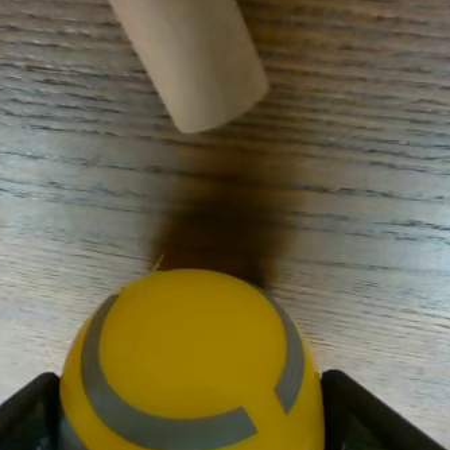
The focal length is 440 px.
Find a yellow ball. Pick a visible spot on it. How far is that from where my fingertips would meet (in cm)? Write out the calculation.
Where the fingertips would meet: pixel (191, 394), depth ≈ 9.5 cm
Yellow ball: pixel (189, 388), depth ≈ 7.5 cm
Forward = object depth − fingertip depth = 7.5 − 9.5 = -2.0 cm
Right of the fingertips ≈ 0.0 cm
Down from the fingertips ≈ -0.8 cm
Straight-line distance = √(forward² + right² + down²) = √((-2.0)² + 0.0² + (-0.8)²) = 2.2 cm
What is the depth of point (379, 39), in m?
0.066
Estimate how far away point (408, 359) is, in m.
0.120
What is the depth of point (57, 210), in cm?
10.5
